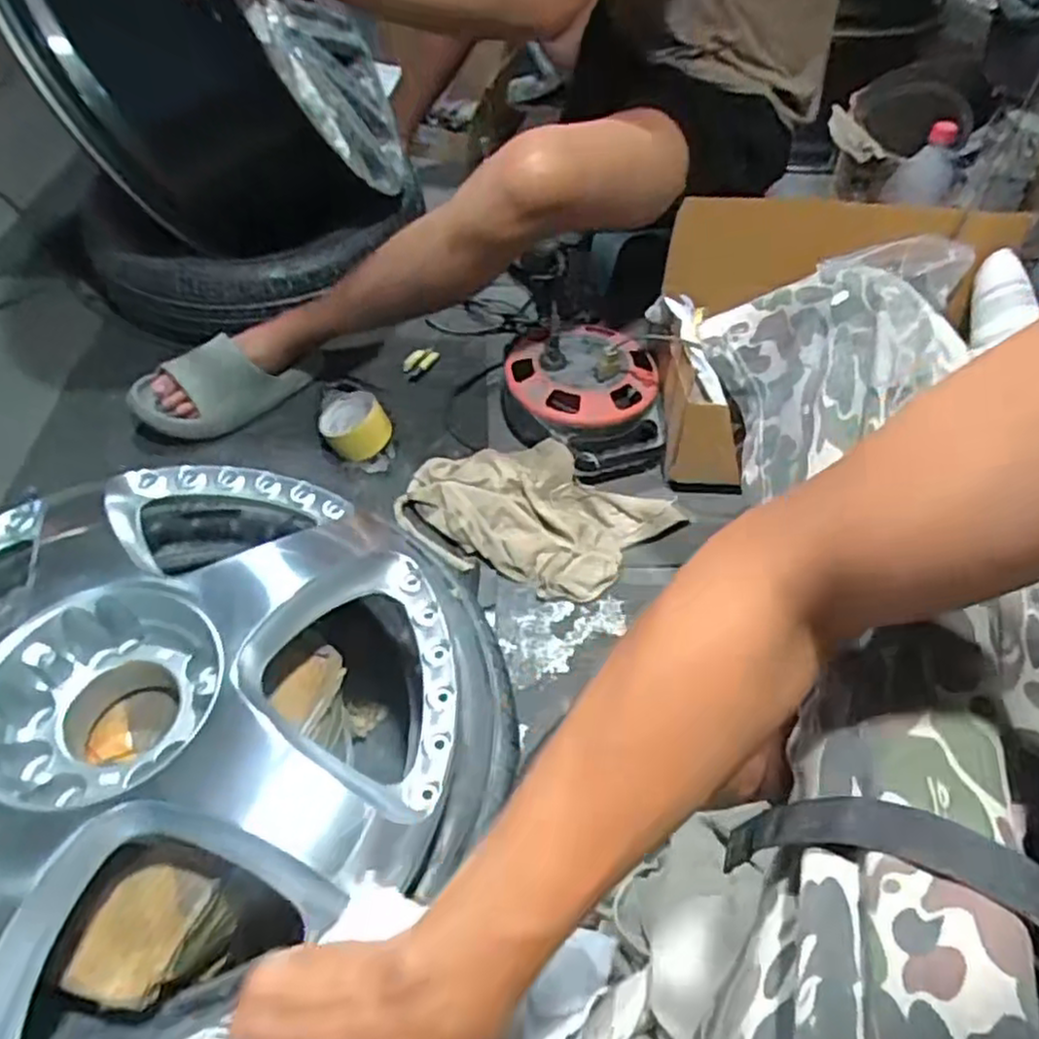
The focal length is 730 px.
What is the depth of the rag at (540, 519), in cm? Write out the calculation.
Edges: (396, 503), (687, 519)
Actual span ~ 35.6 cm
Apparent span = sqrt((687 - 396)**2 + (519 - 503)**2) = 291 px
Depth = focal length * actual span / apparent span = 730 * 35.6 / 291 = 89.3 cm
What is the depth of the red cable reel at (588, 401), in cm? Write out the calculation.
Edges: (501, 404), (659, 404)
Actual span ~ 21.3 cm
Apparent span = 659 - 501 = 158 px
Depth = focal length * actual span / apparent span = 730 * 21.3 / 158 = 98.4 cm
